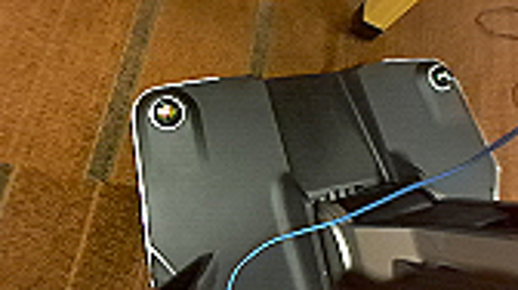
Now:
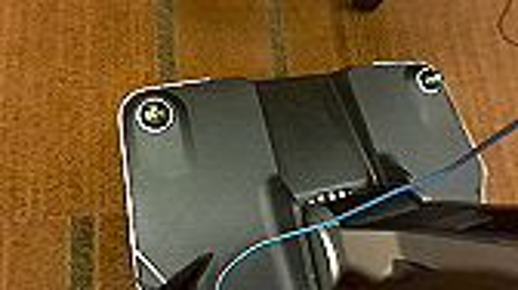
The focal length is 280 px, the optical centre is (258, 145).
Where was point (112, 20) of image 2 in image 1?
out of view
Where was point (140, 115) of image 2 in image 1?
moved
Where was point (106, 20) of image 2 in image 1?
out of view
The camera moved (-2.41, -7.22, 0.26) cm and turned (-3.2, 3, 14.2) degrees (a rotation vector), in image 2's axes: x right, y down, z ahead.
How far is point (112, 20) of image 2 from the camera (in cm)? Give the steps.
In image 1: out of view, so can't triangulate
Depth ≈ 72.7 cm
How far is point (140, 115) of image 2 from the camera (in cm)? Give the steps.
In image 1: it moved, so can't triangulate
Depth ≈ 42.9 cm
